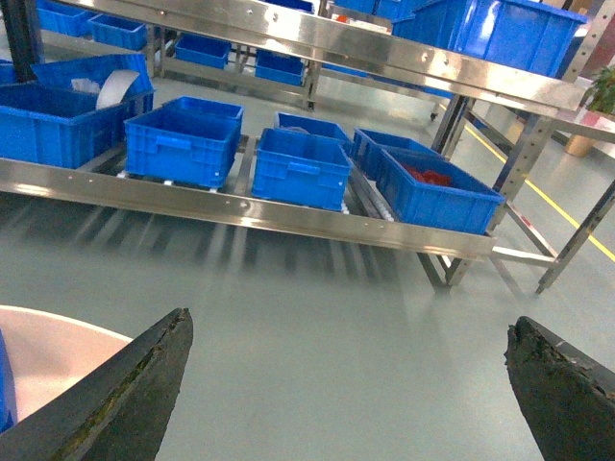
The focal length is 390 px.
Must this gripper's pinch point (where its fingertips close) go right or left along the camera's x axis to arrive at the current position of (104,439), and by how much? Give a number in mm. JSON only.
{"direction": "left", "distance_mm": 43}

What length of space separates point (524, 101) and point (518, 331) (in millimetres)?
1226

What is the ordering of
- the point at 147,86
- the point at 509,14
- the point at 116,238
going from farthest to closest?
the point at 147,86, the point at 116,238, the point at 509,14

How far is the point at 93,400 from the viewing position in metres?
0.067

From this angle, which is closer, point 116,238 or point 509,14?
point 509,14

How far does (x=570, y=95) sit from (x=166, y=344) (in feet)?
4.462

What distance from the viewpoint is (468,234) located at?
1381 mm

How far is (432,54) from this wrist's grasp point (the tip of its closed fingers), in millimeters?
1092

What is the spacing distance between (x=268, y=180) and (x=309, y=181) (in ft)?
0.452

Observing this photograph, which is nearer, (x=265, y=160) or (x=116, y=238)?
(x=265, y=160)

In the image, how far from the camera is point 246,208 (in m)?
1.242

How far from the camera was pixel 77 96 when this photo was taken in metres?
1.490

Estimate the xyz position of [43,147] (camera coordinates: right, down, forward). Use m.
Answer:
(-0.783, -0.265, 1.114)

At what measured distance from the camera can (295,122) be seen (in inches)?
79.38

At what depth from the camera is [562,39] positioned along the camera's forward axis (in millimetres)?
1049

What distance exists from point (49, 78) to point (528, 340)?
1892 millimetres

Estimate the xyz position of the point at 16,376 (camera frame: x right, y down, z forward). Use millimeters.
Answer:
(-179, 84, 233)

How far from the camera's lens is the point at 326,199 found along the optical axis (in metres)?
1.330

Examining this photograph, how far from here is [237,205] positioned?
1234mm

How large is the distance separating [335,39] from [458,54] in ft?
1.098

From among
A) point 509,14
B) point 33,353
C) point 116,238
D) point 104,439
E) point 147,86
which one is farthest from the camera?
point 147,86

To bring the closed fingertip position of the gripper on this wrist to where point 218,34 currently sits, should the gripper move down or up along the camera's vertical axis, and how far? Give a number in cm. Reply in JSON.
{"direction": "up", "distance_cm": 52.9}

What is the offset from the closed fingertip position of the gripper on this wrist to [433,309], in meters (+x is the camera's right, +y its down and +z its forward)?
(0.484, 0.269, 1.475)

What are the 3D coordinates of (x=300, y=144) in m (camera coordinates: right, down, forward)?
(-0.056, -0.401, 1.642)

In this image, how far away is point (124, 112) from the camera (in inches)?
58.97

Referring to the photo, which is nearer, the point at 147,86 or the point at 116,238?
the point at 116,238

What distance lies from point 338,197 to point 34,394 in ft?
3.766
